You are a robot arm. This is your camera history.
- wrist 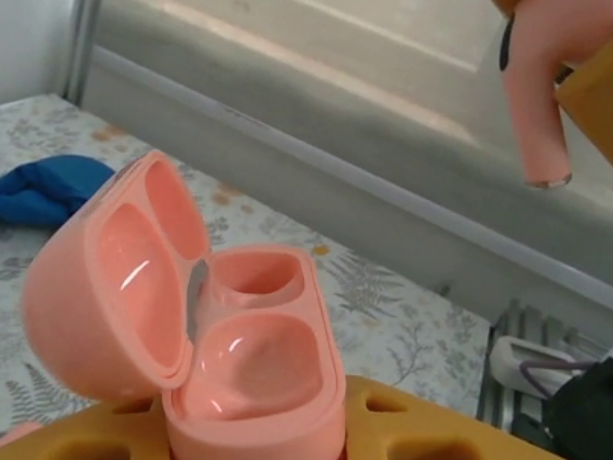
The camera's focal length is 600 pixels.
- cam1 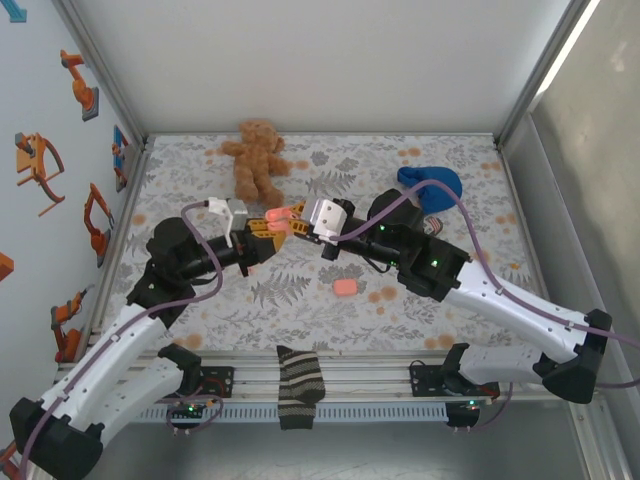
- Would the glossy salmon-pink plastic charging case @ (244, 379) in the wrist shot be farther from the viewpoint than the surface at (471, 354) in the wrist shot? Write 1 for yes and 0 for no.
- 0
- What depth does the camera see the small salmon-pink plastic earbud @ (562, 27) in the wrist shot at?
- 7.5 cm
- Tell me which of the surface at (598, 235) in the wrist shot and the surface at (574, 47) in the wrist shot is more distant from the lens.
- the surface at (598, 235) in the wrist shot
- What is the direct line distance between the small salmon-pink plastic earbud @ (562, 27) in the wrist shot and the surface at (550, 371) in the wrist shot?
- 65.2 cm
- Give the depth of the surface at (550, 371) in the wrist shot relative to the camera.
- 66.3 cm
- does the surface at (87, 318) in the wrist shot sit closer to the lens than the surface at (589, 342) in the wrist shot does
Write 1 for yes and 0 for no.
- 1
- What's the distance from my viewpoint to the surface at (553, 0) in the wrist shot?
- 7.6 cm
